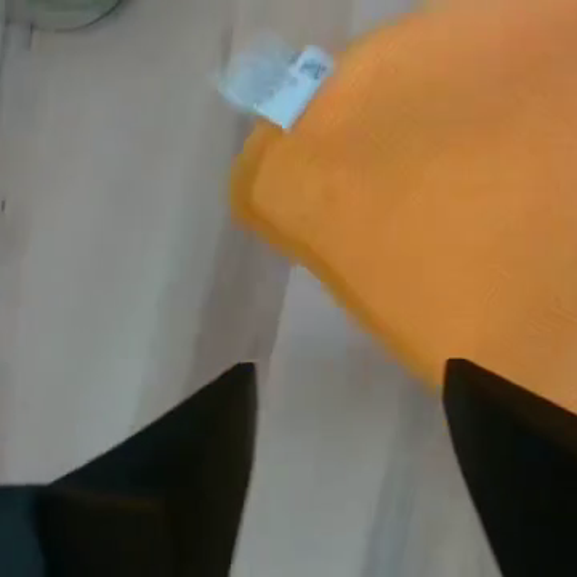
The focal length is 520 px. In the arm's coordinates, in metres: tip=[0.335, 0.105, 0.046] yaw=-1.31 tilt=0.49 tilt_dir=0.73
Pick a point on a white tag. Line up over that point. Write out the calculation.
White tag: at (281, 80)
Going straight down, the gripper lands at: (372, 370)
Error right in the picture ~ -0.027 m
Error up in the picture ~ 0.092 m
Picture right, in the arm's axes = (cos(yaw), sin(yaw)) = (cos(-1.31), sin(-1.31)) = (0.258, -0.966)
Picture up, in the arm's axes = (-sin(yaw), cos(yaw)) = (0.966, 0.258)
Move = error right * picture right + error up * picture up = -0.027 * (0.258, -0.966) + 0.092 * (0.966, 0.258) = (0.082, 0.050) m
Target = tip + move = (0.335, 0.105) + (0.082, 0.050) = (0.417, 0.155) m
Length of the move = sqrt(0.082**2 + 0.050**2) = 0.096 m
Lined up to begin with (within 0.02 m)? 0.096 >= 0.02, so no
